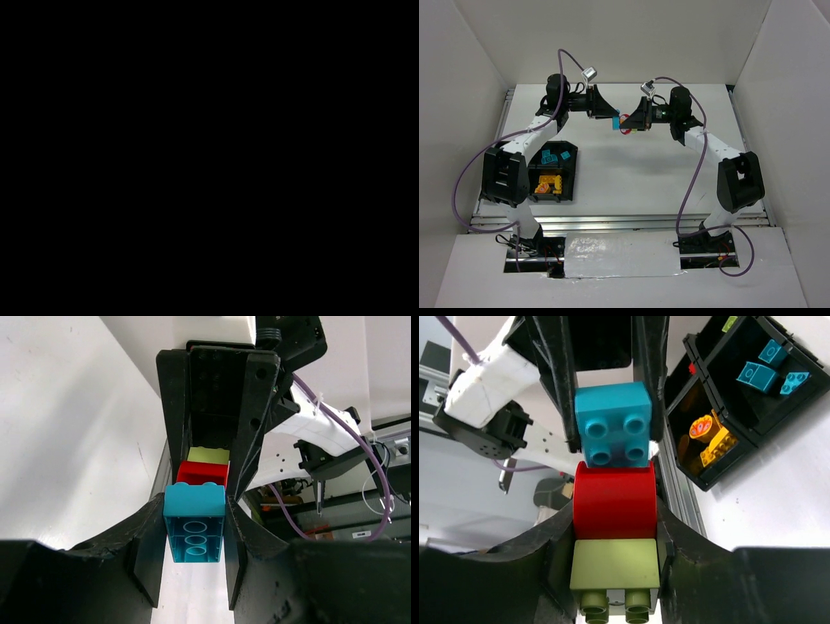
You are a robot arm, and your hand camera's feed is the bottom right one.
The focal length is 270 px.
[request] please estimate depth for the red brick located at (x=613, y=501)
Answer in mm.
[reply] ~106 millimeters.
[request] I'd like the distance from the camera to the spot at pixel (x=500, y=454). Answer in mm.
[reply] ~444 millimeters.
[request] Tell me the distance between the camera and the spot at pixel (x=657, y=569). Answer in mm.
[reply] ~94 millimeters.
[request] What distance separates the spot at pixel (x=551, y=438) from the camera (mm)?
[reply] ~498 millimeters.
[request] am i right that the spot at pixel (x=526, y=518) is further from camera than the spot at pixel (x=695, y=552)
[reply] Yes.
